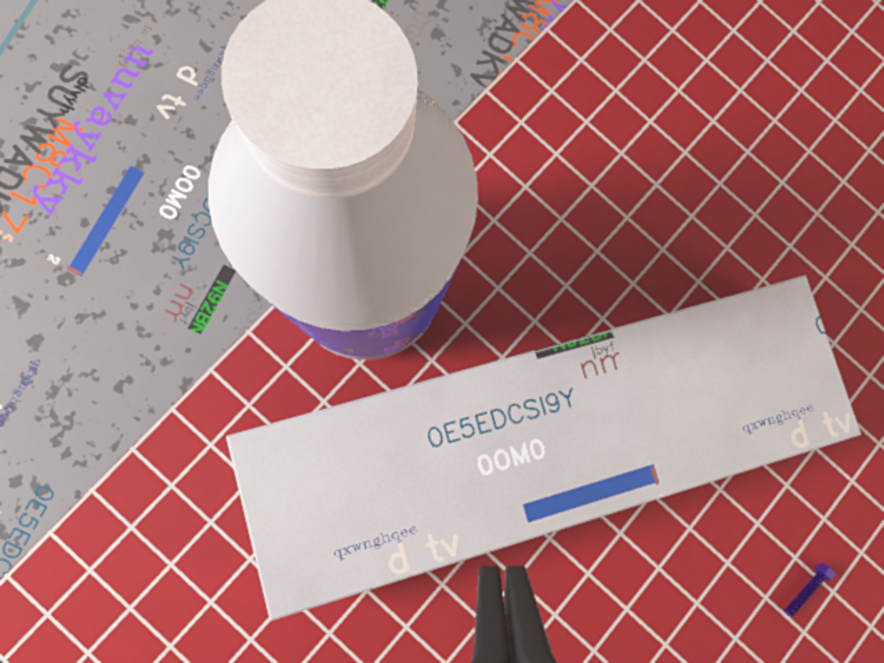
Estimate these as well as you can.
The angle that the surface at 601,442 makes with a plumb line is 90°.
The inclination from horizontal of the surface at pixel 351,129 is 0°.
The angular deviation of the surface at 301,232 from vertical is 30°.
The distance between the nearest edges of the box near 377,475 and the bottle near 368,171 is 15 mm.
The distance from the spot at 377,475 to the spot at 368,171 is 133 mm.
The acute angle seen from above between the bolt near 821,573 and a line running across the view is 43°.
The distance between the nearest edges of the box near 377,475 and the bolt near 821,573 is 53 mm.
